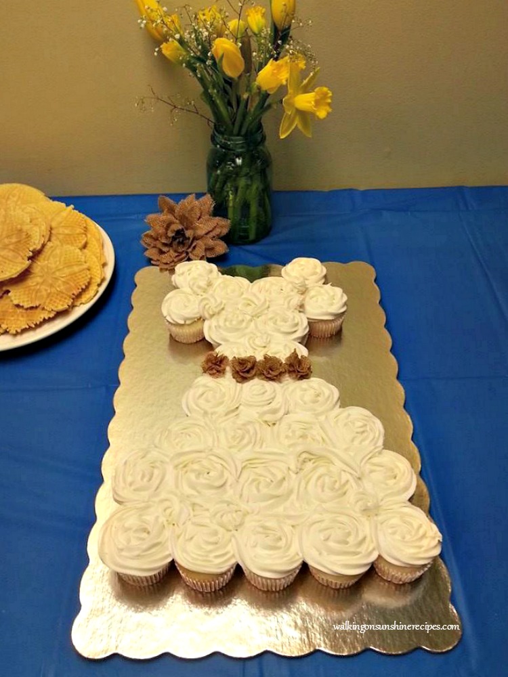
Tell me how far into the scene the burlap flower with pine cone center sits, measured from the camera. Roughly 1.48 m.
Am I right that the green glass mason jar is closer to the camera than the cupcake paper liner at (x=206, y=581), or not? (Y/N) N.
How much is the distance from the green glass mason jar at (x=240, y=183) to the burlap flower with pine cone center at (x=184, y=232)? Best guess: 0.12 m.
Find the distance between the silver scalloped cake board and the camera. Around 1.10 m.
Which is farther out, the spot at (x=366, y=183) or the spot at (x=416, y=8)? The spot at (x=366, y=183) lies farther out.
